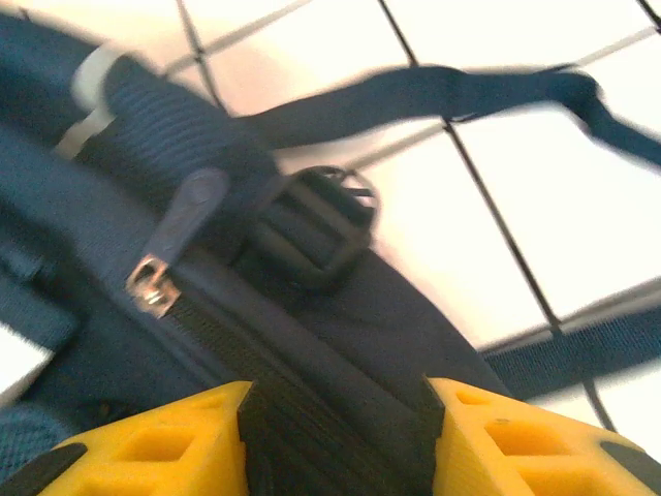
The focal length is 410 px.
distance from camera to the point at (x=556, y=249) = 17.1 centimeters
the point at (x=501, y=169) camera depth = 18.2 centimeters
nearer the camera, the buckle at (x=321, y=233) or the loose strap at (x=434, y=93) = the buckle
